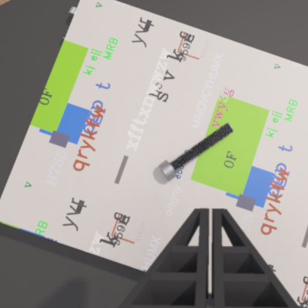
Operator: Taking 4 inches as the threshold, is the point at column 55, row 158 beyond it from the camera? True or false?
Robot: true
Operator: How far off is the bolt near column 194, row 151 from whoever took this picture?
Robot: 9.3 inches
Operator: Depth to the point at column 124, row 61, please.
Robot: 10.0 inches
